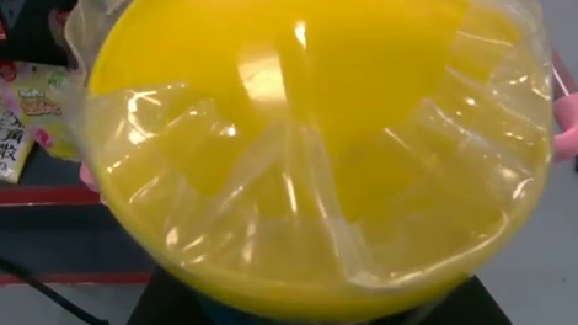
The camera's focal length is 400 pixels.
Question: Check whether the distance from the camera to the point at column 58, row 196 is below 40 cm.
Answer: no

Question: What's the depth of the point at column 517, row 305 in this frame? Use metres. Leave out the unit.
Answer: 1.249

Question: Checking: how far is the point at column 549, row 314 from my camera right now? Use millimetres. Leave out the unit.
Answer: 1243

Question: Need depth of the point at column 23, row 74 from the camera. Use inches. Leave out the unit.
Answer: 26.1

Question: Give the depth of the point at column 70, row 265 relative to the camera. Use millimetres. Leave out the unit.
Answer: 1071

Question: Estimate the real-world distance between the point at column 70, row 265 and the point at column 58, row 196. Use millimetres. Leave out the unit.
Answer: 406

